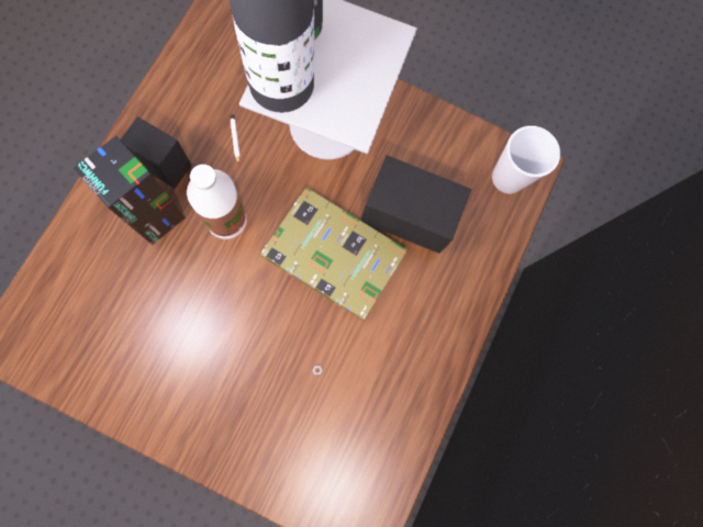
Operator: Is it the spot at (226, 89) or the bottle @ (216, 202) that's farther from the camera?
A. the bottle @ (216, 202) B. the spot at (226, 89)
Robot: B
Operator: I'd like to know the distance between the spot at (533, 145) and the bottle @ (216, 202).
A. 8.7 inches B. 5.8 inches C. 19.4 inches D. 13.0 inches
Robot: C
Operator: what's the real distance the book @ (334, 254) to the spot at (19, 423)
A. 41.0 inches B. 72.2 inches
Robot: A
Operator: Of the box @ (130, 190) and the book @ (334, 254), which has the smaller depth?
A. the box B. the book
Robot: A
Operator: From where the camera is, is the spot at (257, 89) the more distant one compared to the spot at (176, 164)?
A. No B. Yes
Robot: A
